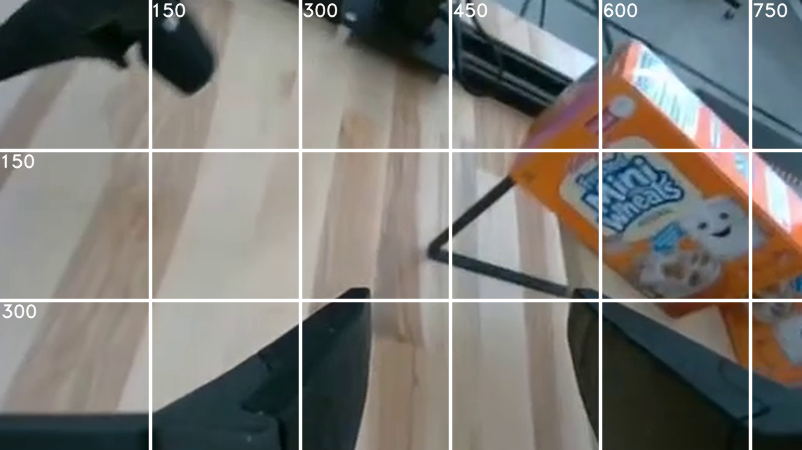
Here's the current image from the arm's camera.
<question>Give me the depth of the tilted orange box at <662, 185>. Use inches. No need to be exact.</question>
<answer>9 inches</answer>
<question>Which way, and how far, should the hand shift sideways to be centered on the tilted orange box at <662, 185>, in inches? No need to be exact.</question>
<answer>4 inches to the right</answer>
